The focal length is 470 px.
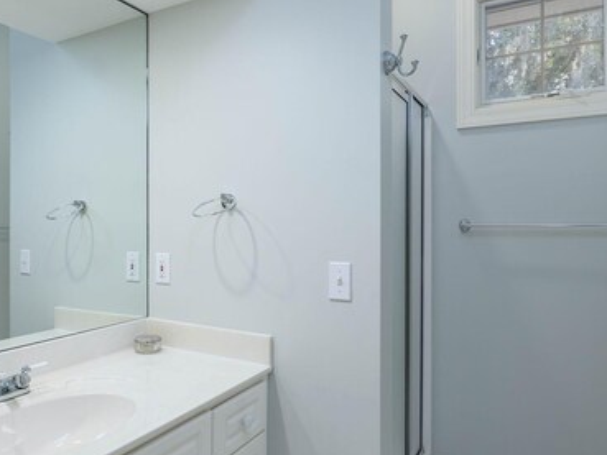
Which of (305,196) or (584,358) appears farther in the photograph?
(584,358)

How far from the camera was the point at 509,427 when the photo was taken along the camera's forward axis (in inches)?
96.6

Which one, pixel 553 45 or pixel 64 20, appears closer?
pixel 64 20

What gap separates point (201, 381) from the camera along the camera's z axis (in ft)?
4.70

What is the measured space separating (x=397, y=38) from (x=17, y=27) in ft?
6.06

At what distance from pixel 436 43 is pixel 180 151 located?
1531mm

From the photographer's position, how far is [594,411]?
2.33m

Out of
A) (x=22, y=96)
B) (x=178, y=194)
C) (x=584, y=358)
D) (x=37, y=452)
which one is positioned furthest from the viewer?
(x=584, y=358)

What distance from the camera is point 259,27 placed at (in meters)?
1.68

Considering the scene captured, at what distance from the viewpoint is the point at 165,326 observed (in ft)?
5.97

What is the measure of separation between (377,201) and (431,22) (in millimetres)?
1508

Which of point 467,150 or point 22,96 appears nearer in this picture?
point 22,96

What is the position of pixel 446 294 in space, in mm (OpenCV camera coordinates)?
(726, 353, 2575)

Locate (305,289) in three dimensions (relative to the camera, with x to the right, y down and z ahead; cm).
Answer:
(0, 21, 162)

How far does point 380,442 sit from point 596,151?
1664mm

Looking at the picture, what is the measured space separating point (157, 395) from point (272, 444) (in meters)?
0.55

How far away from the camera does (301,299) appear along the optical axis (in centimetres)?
162

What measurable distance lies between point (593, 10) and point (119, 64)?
219 centimetres

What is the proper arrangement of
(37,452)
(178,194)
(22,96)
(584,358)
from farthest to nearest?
(584,358), (178,194), (22,96), (37,452)

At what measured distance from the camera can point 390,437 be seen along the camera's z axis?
1738 millimetres

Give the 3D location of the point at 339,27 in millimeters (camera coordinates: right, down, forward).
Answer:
(108, -654, 1569)

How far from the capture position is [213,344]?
1.74 m

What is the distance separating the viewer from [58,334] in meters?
1.55
